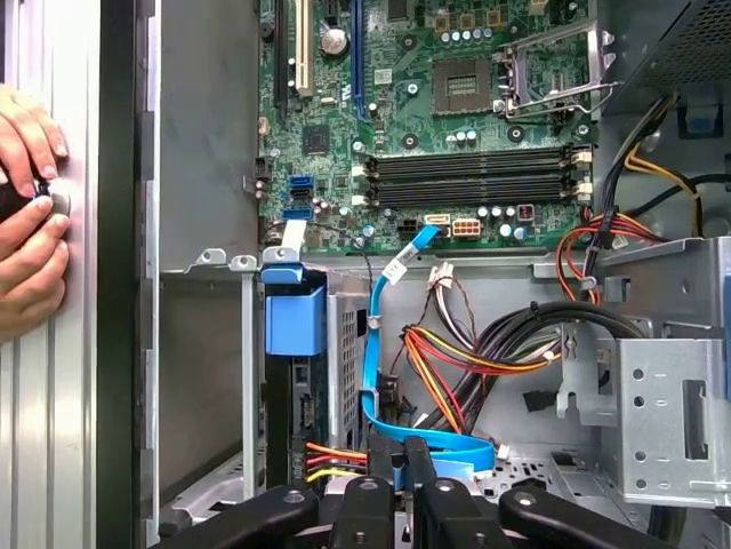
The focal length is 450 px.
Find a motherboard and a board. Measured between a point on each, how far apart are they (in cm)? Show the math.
Motherboard: at (390, 134), depth ≈ 34.0 cm
Board: at (311, 142), depth ≈ 35.1 cm
Gap in the image plane ≈ 6.1 cm
Depth gap = 35.1 - 34.0 = 1.1 cm
Distance = √(gap in the image plane² + depth gap²) = √(6.1² + 1.1²) = 6.2 cm
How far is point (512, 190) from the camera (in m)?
0.32
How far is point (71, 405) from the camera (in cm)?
41.1
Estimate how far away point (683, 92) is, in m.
0.28
